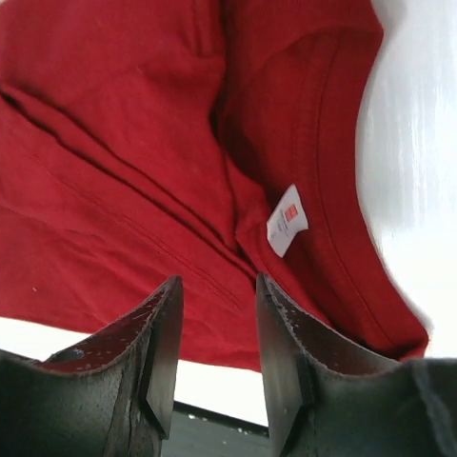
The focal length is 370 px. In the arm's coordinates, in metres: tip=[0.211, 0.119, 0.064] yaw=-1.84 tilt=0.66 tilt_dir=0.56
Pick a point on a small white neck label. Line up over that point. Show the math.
Small white neck label: pixel (288, 221)
Going straight down, the gripper lands at: (259, 245)
Offset right in the picture ≈ 0.010 m
Offset up in the picture ≈ 0.012 m
Picture right, in the arm's axes = (cos(yaw), sin(yaw)) = (cos(-1.84), sin(-1.84)) = (-0.266, -0.964)
Picture up, in the arm's axes = (-sin(yaw), cos(yaw)) = (0.964, -0.266)
Move = offset right × picture right + offset up × picture up = 0.010 × (-0.266, -0.964) + 0.012 × (0.964, -0.266) = (0.009, -0.013) m
New position = tip + move = (0.211, 0.119) + (0.009, -0.013) = (0.220, 0.106) m
Length of the move = √(0.009² + (-0.013)²) = 0.016 m
Lined up to begin with (within 0.02 m)? 0.016 < 0.02, so yes
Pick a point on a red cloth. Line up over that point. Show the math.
Red cloth: pixel (82, 183)
Going straight down, the gripper lands at: (259, 245)
Offset right in the picture ≈ -0.100 m
Offset up in the picture ≈ 0.018 m
Picture right, in the arm's axes = (cos(yaw), sin(yaw)) = (cos(-1.84), sin(-1.84)) = (-0.266, -0.964)
Picture up, in the arm's axes = (-sin(yaw), cos(yaw)) = (0.964, -0.266)
Move = offset right × picture right + offset up × picture up = -0.100 × (-0.266, -0.964) + 0.018 × (0.964, -0.266) = (0.044, 0.092) m
New position = tip + move = (0.211, 0.119) + (0.044, 0.092) = (0.255, 0.211) m
Length of the move = √(0.044² + 0.092²) = 0.102 m
Lined up to begin with (within 0.02 m)? 0.102 ≥ 0.02, so no
